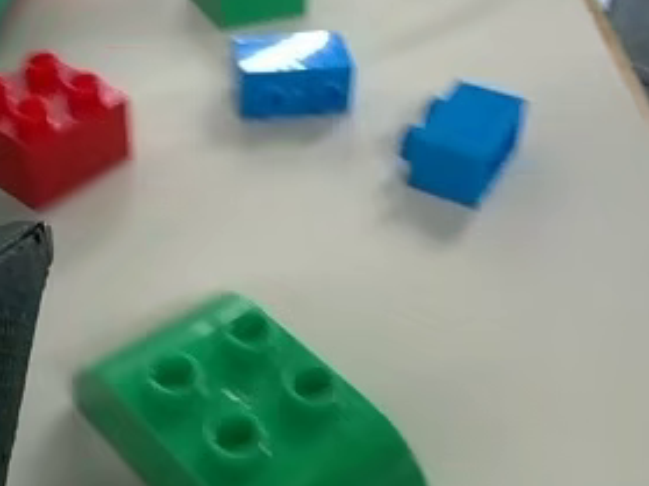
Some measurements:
<question>Would an on-camera flash light the small blue studded plastic brick @ [459, 152] less strongly than the block @ [282, 470]?</question>
<answer>Yes.</answer>
<question>In a camera frame with z pointing forward, is the z-offset from the block @ [282, 470] to the small blue studded plastic brick @ [459, 152] negative or positive?</question>
<answer>Positive.</answer>
<question>Which way should the small blue studded plastic brick @ [459, 152] be pushed to move it toward the nearest side edge of the photo, left or right?</question>
<answer>Right.</answer>
<question>To push the small blue studded plastic brick @ [459, 152] away from the block @ [282, 470], should I put my hand on the left or right side of the small blue studded plastic brick @ [459, 152], as seen from the camera?</question>
<answer>Left.</answer>
